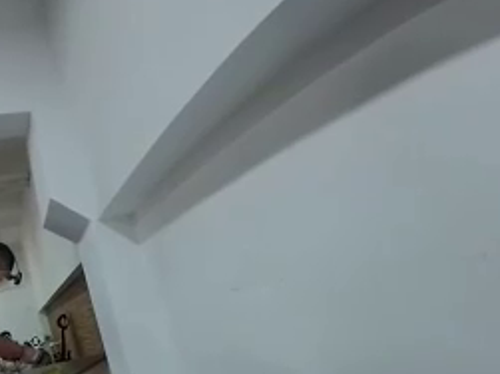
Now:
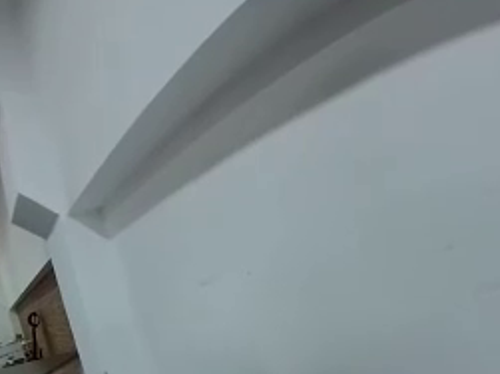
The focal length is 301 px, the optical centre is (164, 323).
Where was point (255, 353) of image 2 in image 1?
[285, 360]
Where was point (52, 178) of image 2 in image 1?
[84, 184]
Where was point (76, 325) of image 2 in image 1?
[105, 328]
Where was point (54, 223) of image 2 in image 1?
[85, 228]
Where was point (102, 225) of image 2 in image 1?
[132, 230]
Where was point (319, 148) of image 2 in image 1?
[350, 154]
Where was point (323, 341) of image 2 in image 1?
[354, 350]
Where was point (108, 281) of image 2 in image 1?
[138, 286]
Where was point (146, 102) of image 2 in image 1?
[176, 110]
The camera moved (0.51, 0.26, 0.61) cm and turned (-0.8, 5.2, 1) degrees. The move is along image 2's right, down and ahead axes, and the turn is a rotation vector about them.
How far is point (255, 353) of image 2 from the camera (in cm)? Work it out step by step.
In image 1: (285, 360)
Lens distortion: small
With the camera's turn undone = (285, 360) rotated by (0.8, -5.2, -1) degrees = (255, 353)
Parallax in x = 255 - 255 = 0 px, too small to triangulate
Depth ~ 76.6 cm
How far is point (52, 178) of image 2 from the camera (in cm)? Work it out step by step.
In image 1: (84, 184)
Lens distortion: too large to triangulate
Depth ~ 119.9 cm
